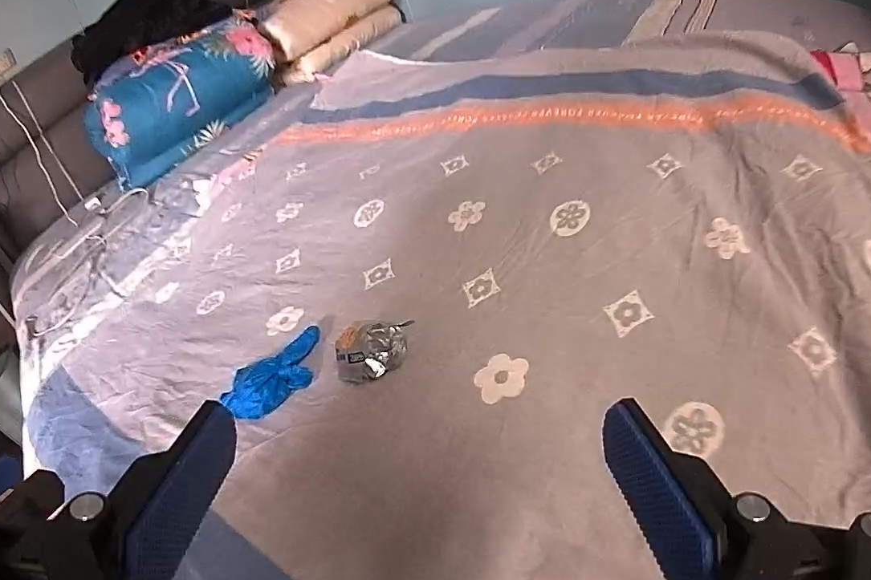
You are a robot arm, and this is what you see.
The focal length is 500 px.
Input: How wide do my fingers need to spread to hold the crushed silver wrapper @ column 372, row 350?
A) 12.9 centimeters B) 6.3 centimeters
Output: B
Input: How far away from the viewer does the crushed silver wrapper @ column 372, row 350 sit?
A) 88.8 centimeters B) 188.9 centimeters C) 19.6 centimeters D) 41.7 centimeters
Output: D
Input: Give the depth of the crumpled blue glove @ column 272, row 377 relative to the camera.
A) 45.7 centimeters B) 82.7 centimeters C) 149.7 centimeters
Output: A
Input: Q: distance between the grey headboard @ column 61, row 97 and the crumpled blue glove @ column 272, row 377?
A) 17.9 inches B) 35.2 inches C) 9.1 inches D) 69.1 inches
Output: D
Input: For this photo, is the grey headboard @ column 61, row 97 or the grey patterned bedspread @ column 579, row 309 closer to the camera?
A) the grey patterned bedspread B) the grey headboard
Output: A
